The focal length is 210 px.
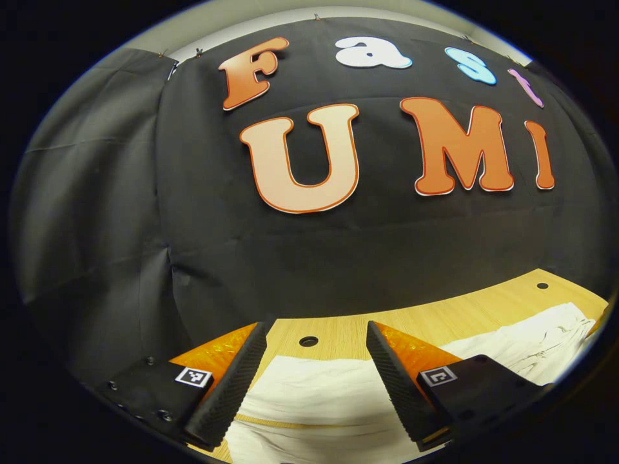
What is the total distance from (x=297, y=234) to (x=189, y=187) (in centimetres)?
37.7

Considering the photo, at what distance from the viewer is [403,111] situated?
1.362 ft

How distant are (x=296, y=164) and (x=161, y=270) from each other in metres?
0.531

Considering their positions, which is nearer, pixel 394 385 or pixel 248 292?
pixel 394 385

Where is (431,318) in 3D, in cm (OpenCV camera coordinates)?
(38.5, 31.2, 51.9)

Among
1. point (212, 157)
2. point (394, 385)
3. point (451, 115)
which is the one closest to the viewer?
point (394, 385)

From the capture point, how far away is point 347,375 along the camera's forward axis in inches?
13.94

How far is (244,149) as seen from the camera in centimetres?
53.4

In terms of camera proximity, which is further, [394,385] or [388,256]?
[388,256]

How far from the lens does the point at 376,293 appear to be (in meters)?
0.605

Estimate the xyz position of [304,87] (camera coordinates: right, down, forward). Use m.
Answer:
(-0.018, -0.464, 0.447)

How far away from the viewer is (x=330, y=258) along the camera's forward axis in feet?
1.941

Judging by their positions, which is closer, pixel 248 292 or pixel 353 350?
pixel 353 350

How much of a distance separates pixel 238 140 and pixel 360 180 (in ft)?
1.223

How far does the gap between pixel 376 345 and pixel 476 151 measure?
62.4cm

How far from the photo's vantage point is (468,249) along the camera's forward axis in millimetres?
508

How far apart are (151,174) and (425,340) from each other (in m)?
0.969

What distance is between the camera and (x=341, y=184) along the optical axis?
508 mm

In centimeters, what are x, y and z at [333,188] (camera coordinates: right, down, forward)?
(6.1, -12.7, 51.5)

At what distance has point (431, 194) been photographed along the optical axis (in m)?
0.470

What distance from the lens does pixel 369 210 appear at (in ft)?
1.720

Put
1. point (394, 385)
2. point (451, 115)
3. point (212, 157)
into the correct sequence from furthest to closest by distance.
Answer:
point (212, 157), point (451, 115), point (394, 385)

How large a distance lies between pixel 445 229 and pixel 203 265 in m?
0.750
